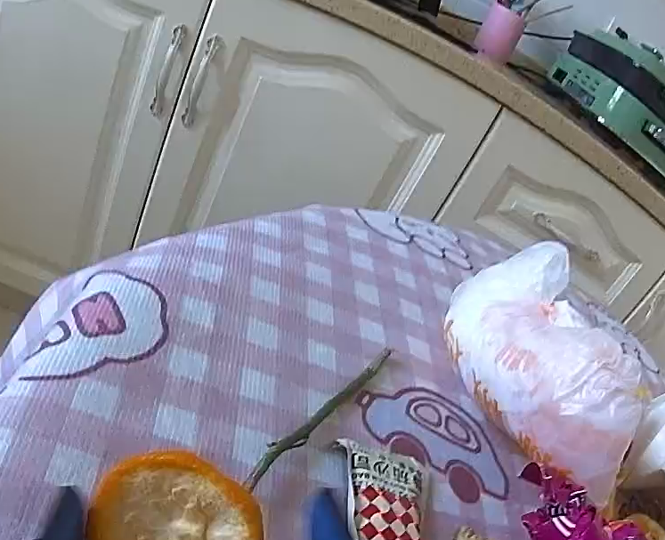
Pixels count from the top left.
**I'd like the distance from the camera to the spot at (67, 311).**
Approx. 16.6 centimeters.

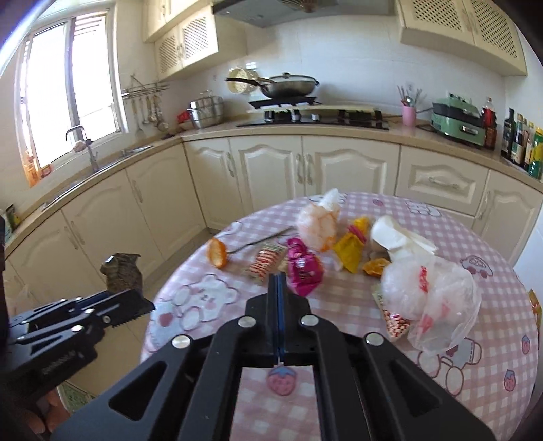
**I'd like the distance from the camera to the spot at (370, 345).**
Approx. 6.2 centimeters.

